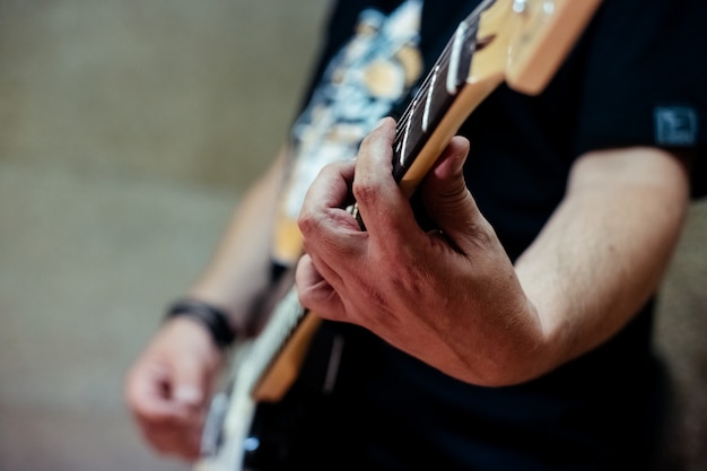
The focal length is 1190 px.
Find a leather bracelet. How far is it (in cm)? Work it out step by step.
Pixel: (206, 320)
Edges: (176, 302), (235, 338)
Span in pixels = √((235 - 176)² + (338 - 302)²) = 69 px
Real span ≈ 6.5 cm
Depth = focal length × real span / span in pixels = 1190 × 6.5 / 69 = 112.1 cm
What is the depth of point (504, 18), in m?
0.52
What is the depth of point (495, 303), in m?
0.57
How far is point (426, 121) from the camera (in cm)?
54.1
